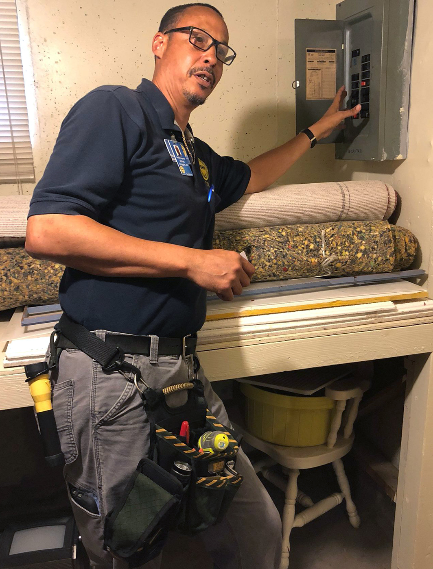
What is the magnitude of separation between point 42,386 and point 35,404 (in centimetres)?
4

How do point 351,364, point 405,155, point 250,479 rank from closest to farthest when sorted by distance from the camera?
point 250,479 < point 405,155 < point 351,364

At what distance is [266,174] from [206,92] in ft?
1.38

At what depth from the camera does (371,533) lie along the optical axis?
67.1 inches

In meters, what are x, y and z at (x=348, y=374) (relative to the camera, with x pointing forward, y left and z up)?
(1.60, -0.46, -0.31)

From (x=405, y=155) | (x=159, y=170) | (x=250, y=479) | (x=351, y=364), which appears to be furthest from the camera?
(x=351, y=364)

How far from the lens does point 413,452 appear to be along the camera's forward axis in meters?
1.41

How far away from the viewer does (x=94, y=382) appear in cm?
88

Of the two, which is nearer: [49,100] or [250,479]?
[250,479]

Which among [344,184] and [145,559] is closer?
[145,559]

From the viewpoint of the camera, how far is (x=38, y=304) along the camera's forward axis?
1203mm

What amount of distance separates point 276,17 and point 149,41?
1.59 feet

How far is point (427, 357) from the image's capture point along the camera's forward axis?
1335 millimetres

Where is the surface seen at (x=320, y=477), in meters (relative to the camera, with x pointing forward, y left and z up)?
(1.97, -0.45, -0.83)

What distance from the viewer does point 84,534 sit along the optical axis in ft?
3.29

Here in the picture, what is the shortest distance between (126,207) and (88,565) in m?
1.27

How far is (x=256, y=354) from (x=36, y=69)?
1.23 metres

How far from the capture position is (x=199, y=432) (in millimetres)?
965

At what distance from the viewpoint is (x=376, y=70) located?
1386mm

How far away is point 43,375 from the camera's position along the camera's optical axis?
36.0 inches

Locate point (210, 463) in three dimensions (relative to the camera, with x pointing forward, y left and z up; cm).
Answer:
(93, 1, -36)

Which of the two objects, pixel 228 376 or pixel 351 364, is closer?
pixel 228 376

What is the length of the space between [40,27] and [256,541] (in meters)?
1.71
